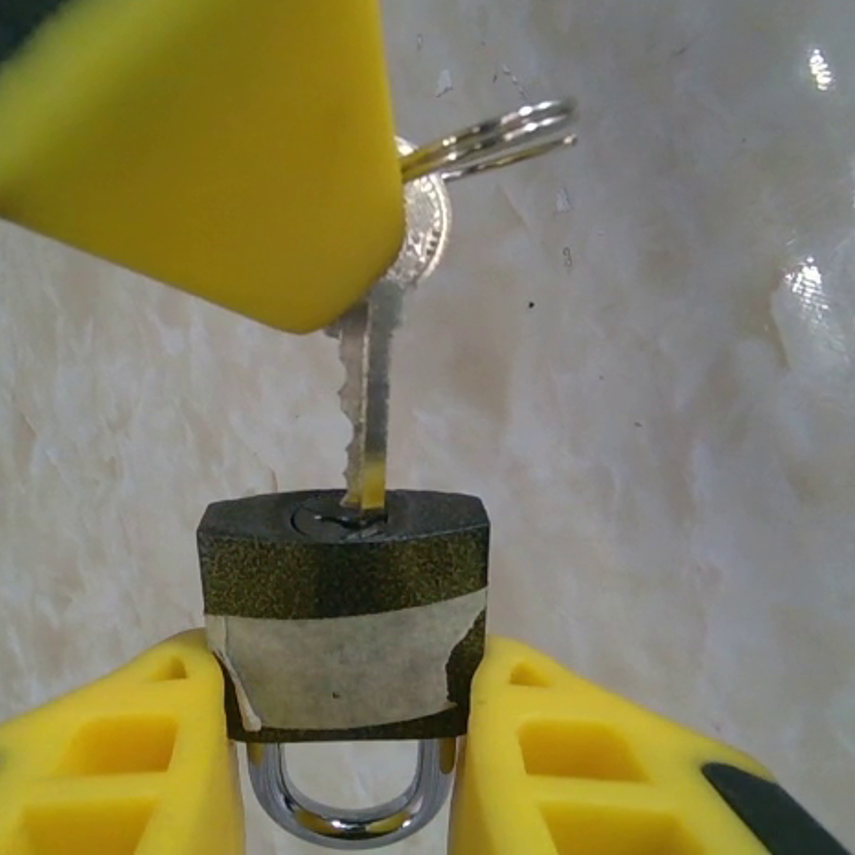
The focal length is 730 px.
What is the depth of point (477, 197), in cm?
21.9
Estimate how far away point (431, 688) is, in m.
0.080
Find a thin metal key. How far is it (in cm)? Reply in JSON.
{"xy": [364, 330], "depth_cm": 7.6}
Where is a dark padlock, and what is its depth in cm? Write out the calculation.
Location: (344, 620)
Endpoints: (207, 619), (484, 612)
Span in pixels = √((484 − 207)² + (619 − 612)²) = 277 px
Actual span ≈ 3.1 cm
Distance from the camera = focal length × actual span ÷ span in pixels = 730 × 3.1 ÷ 277 = 8.2 cm
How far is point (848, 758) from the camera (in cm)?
17.8
